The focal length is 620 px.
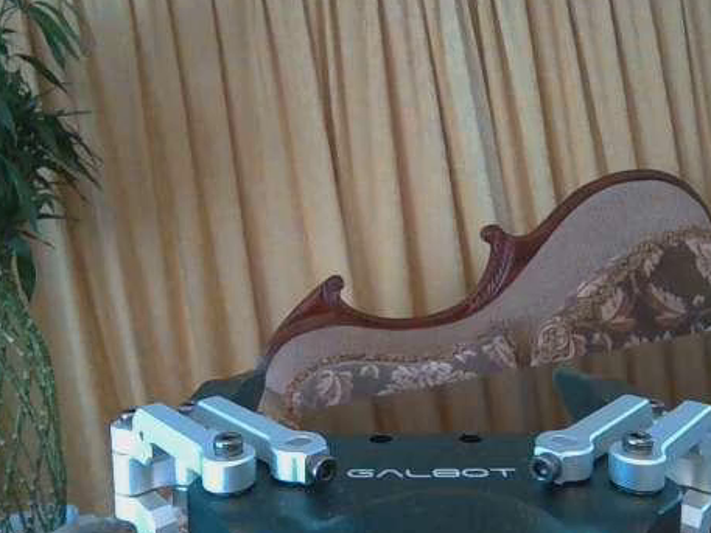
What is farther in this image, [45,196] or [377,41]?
[377,41]

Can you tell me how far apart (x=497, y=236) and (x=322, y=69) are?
41.69 inches

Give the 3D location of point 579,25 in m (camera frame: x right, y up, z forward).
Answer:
(0.989, 1.065, 2.614)

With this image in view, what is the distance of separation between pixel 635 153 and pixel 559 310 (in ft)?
3.868

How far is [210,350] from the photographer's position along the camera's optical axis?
253.7cm

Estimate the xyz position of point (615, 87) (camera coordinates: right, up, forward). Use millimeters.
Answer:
(1151, 793, 2631)

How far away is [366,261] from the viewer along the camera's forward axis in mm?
2578

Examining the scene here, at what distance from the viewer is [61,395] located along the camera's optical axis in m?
2.449

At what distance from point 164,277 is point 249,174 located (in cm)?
53.7

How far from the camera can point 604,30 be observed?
2616mm

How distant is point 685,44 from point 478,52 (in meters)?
0.971

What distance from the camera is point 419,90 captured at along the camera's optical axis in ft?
8.317

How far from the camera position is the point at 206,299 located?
2.520 m

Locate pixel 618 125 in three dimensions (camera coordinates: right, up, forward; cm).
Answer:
(116.6, 62.8, 264.0)

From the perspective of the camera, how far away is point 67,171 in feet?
6.871

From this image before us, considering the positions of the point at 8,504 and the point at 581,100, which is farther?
the point at 581,100

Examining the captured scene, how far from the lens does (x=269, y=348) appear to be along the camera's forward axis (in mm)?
2007

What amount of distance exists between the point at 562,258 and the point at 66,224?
1.866 m

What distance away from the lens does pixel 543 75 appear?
2.609 meters

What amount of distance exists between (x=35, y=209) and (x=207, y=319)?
0.918m

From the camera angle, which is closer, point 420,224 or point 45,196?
point 45,196
